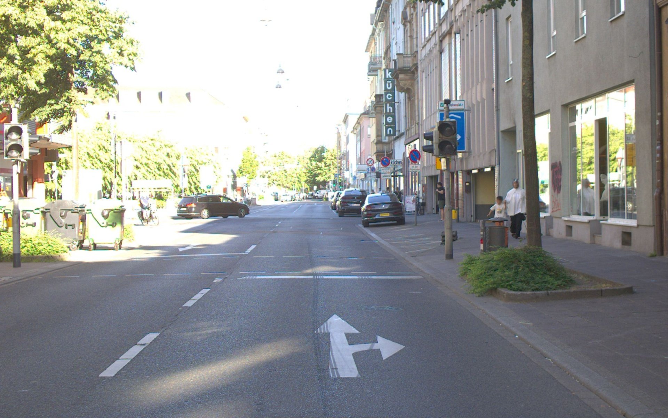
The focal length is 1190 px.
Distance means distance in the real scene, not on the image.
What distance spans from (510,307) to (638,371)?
5296 mm

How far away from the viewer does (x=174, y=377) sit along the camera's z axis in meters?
9.69

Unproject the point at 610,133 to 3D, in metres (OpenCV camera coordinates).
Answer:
(7.01, -1.79, 30.02)

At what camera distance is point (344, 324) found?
44.3 feet

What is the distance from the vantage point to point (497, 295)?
1663 centimetres

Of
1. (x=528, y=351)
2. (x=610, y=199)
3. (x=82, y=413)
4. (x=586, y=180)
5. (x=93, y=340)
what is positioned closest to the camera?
(x=82, y=413)

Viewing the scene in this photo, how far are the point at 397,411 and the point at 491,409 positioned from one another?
653mm

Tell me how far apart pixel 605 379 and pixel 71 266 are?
17.9 metres

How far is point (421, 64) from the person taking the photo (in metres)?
71.7

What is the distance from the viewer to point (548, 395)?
29.2 ft

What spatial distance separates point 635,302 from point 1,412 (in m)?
8.83

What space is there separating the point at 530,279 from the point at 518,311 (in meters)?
1.87

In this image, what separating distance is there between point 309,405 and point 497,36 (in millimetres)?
34938

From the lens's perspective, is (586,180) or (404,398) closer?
(404,398)

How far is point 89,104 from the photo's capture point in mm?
39709

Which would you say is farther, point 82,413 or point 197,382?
point 197,382

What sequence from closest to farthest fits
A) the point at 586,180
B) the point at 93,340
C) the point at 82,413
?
the point at 82,413
the point at 93,340
the point at 586,180

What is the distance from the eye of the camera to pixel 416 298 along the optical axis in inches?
663

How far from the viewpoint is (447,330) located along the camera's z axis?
1308 cm

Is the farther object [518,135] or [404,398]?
[518,135]

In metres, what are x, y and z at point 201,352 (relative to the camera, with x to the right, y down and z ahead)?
(-1.21, 1.36, 11.05)

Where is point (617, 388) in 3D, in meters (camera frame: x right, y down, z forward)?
(2.15, 1.37, 8.97)

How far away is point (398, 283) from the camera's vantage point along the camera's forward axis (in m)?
19.8
